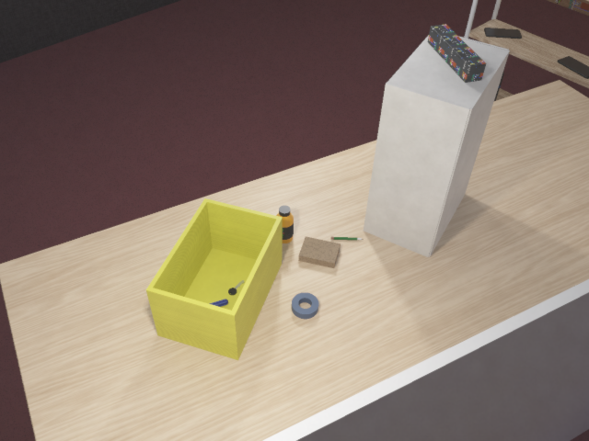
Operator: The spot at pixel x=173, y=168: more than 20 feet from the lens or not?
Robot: No.
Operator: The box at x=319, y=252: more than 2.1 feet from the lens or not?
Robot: Yes.
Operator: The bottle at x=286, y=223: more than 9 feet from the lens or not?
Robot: No.
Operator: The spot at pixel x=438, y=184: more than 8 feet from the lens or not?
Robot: No.
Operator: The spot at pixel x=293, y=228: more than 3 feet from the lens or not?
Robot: Yes.
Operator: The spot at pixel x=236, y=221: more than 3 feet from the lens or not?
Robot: Yes.
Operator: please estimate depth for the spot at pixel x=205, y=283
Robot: Around 4.7 feet.
